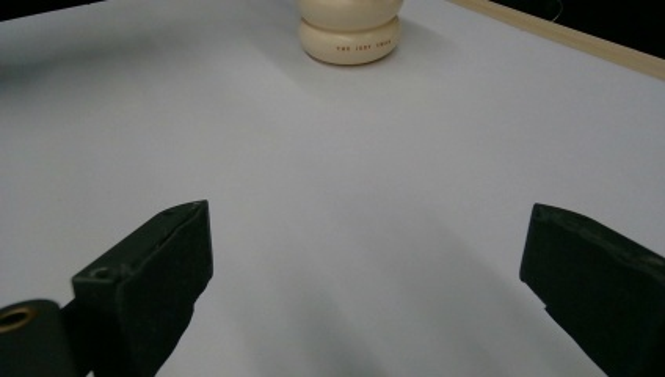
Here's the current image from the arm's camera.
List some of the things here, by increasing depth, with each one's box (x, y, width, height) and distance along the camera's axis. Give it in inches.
- cream wooden object: [298, 0, 105, 64]; 12.1 in
- cream wooden object: [452, 0, 213, 80]; 15.0 in

